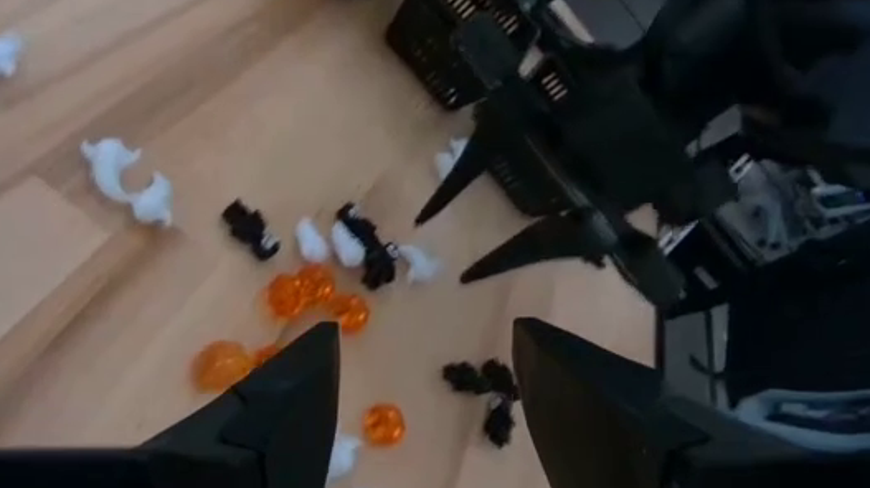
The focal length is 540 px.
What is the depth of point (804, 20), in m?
0.212
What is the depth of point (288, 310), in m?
0.282
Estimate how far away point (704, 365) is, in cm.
237.6
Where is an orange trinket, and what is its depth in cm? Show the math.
Location: (383, 421)
Opposite edges: (384, 404), (384, 445)
Apparent size = 445 − 404 = 41 px
Physical size ≈ 2.2 cm
Depth = focal length × physical size / apparent size = 540 × 2.2 / 41 = 29.0 cm
